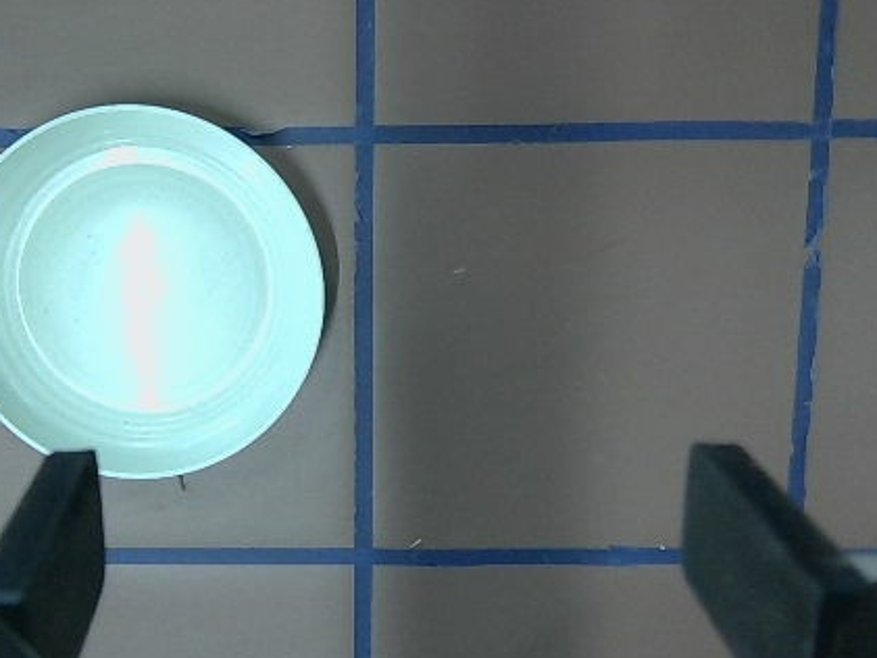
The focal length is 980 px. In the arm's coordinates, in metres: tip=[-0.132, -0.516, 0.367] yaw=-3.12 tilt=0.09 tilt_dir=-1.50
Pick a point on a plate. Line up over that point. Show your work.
Plate: pixel (134, 267)
Spot straight below the gripper: (362, 226)
Gap right in the image ≈ -0.122 m
Gap up in the image ≈ -0.020 m
Image right, in the arm's axes = (cos(yaw), sin(yaw)) = (cos(-3.12), sin(-3.12)) = (-1.000, -0.022)
Image up, in the arm's axes = (-sin(yaw), cos(yaw)) = (0.022, -1.000)
Move = gap right × image right + gap up × image up = -0.122 × (-1.000, -0.022) + (-0.020) × (0.022, -1.000) = (0.122, 0.023) m
Goal = tip + move = (-0.132, -0.516) + (0.122, 0.023) = (-0.010, -0.493) m
Distance to move = √(0.122² + 0.023²) = 0.124 m
Lined up before the move (within 0.02 m)? 0.124 ≥ 0.02, so no
